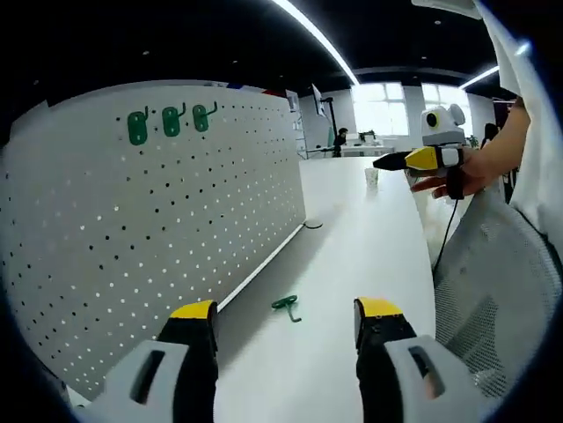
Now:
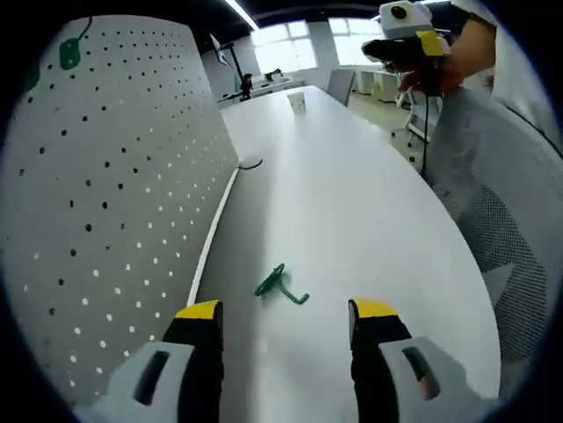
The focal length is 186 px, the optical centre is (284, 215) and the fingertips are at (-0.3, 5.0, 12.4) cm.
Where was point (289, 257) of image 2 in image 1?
[304, 295]
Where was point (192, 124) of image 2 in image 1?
[273, 176]
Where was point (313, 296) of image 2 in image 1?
[307, 321]
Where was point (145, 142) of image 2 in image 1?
[229, 183]
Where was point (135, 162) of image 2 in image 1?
[215, 196]
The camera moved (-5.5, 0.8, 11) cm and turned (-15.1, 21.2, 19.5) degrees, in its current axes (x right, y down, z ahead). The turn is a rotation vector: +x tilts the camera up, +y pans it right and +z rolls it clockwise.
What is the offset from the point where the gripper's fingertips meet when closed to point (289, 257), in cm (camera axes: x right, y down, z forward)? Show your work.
Same point in image 1: (304, 295)
Lens distortion: too large to triangulate
Depth ≈ 21.3 cm
Right of the camera ≈ 0.7 cm
Down from the camera ≈ 5.0 cm
From the fingertips = (right, down, depth) - fingertips = (0.7, 5.0, 21.3) - (-0.3, 5.0, 12.4) = (1.0, 0.0, 8.9) cm
Between the fingers? no
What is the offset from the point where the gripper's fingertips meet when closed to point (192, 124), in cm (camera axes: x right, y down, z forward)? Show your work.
Same point in image 1: (273, 176)
Lens distortion: too large to triangulate
Depth ≈ 24.1 cm
Right of the camera ≈ -14.4 cm
Down from the camera ≈ -14.1 cm
From the fingertips = (right, down, depth) - fingertips = (-14.4, -14.1, 24.1) - (-0.3, 5.0, 12.4) = (-14.1, -19.1, 11.7) cm
Between the fingers? no
